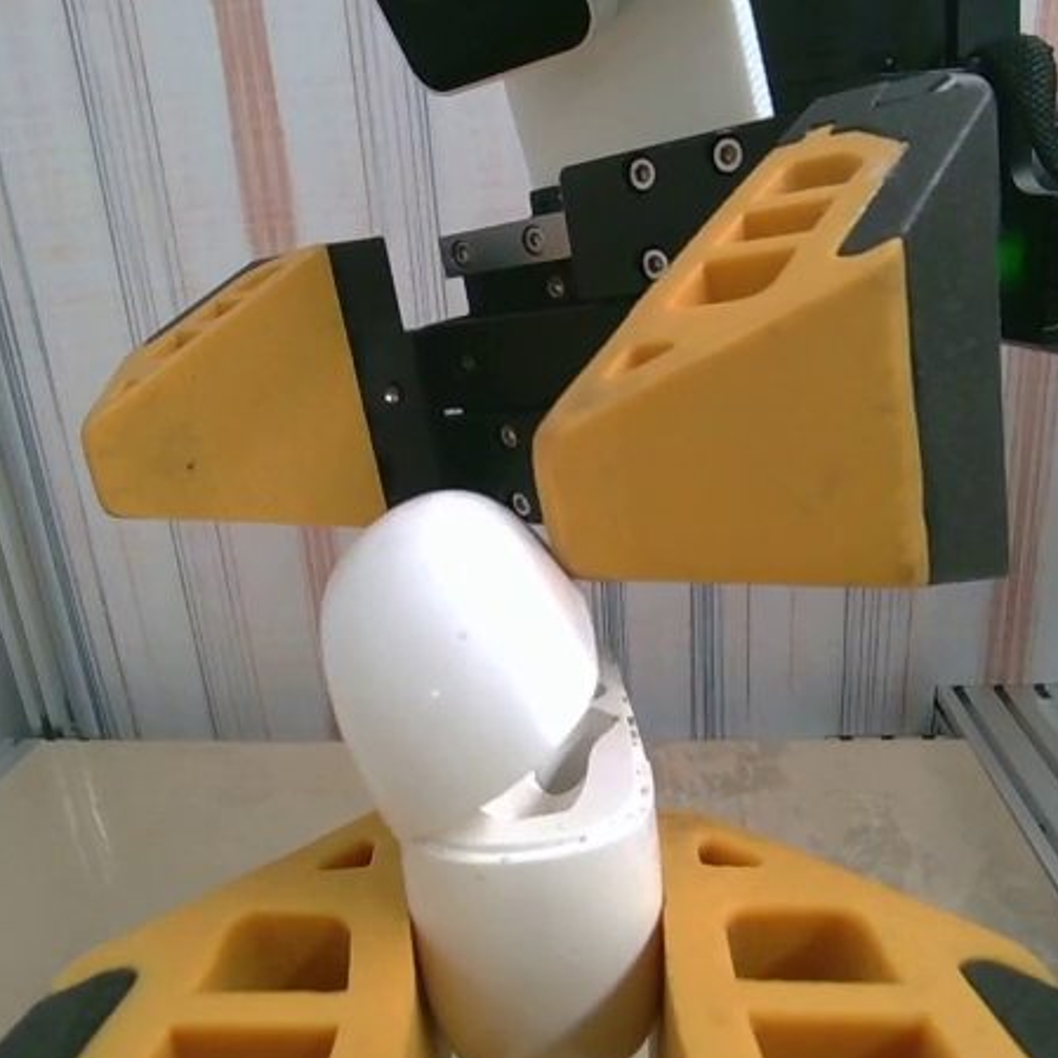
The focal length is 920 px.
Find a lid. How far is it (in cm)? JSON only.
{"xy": [460, 660], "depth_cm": 6.8}
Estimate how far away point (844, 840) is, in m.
0.56
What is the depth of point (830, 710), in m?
0.72
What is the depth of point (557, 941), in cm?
6.4
